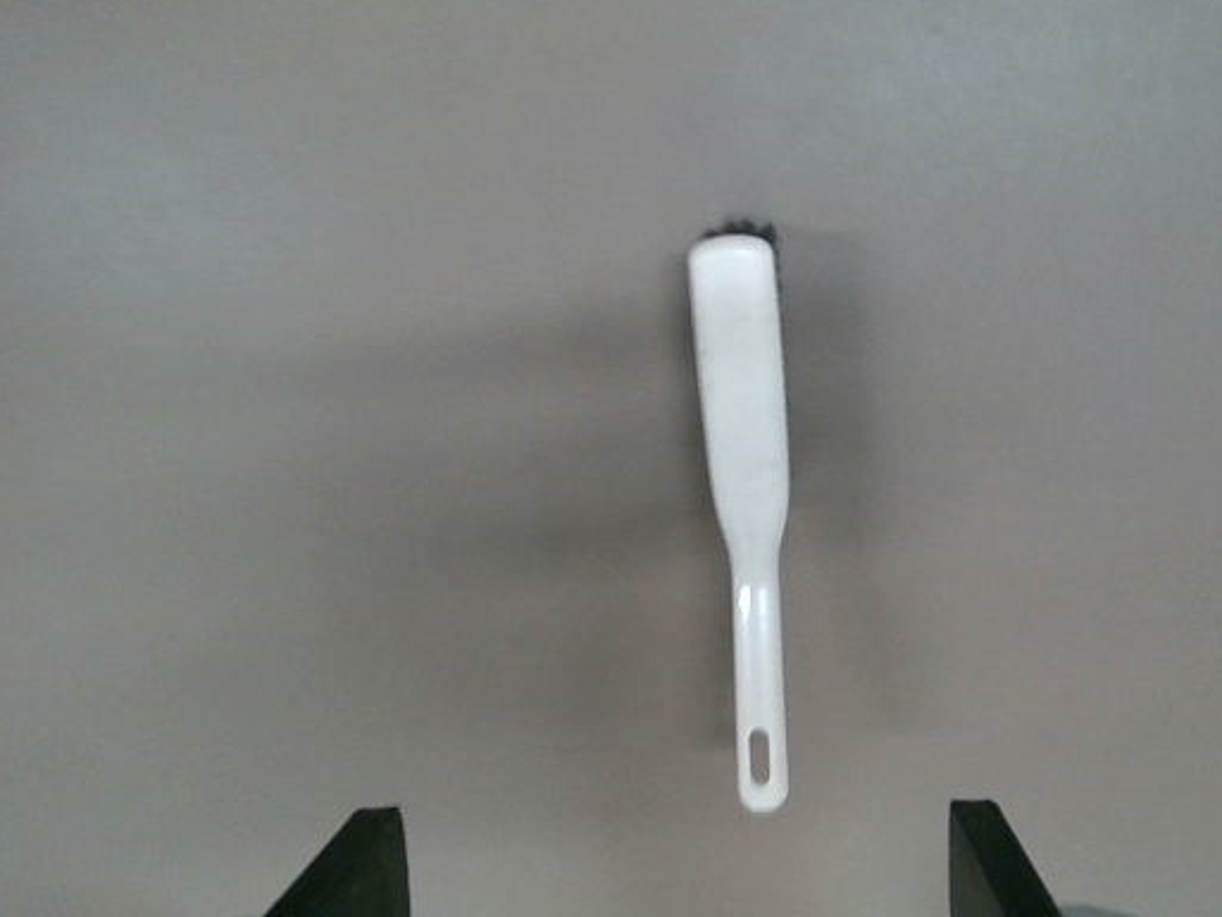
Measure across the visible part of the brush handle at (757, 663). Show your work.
True span ≈ 12.1 cm
Edges: (753, 573), (764, 811)
Apparent span = √((764 − 753)² + (811 − 573)²) = 238 px
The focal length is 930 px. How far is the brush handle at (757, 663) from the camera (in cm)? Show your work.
Distance from the camera = focal length × true span / apparent span = 930 × 12.1 / 238 = 47.3 cm
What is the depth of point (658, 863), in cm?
57.2
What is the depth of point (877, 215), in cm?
44.0
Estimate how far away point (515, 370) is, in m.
0.479
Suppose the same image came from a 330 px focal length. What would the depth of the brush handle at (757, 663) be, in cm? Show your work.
Distance from the camera = focal length × true span / apparent span = 330 × 12.1 / 238 = 16.8 cm
